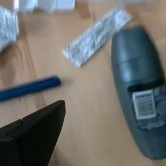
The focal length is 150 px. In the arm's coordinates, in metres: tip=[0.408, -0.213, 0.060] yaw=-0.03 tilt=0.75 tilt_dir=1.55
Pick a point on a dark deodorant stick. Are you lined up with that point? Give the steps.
Dark deodorant stick: pixel (141, 108)
Where the gripper would land if lowered vertically: (116, 119)
Error right in the picture ≈ 0.019 m
Error up in the picture ≈ 0.004 m
Picture right, in the arm's axes = (cos(yaw), sin(yaw)) = (cos(-0.03), sin(-0.03)) = (1.000, -0.030)
Picture up, in the arm's axes = (-sin(yaw), cos(yaw)) = (0.030, 1.000)
Move = error right × picture right + error up × picture up = 0.019 × (1.000, -0.030) + 0.004 × (0.030, 1.000) = (0.019, 0.003) m
Goal = tip + move = (0.408, -0.213) + (0.019, 0.003) = (0.427, -0.210) m
Distance to move = √(0.019² + 0.003²) = 0.019 m
Lined up (within 0.02 m)? 0.019 < 0.02, so yes
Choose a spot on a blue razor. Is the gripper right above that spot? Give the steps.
Blue razor: pixel (12, 92)
Where the gripper would land if lowered vertically: (116, 119)
Error right in the picture ≈ -0.104 m
Error up in the picture ≈ 0.026 m
Picture right, in the arm's axes = (cos(yaw), sin(yaw)) = (cos(-0.03), sin(-0.03)) = (1.000, -0.030)
Picture up, in the arm's axes = (-sin(yaw), cos(yaw)) = (0.030, 1.000)
Move = error right × picture right + error up × picture up = -0.104 × (1.000, -0.030) + 0.026 × (0.030, 1.000) = (-0.103, 0.029) m
Goal = tip + move = (0.408, -0.213) + (-0.103, 0.029) = (0.305, -0.184) m
Distance to move = √((-0.103)² + 0.029²) = 0.107 m
Lined up (within 0.02 m)? 0.107 ≥ 0.02, so no
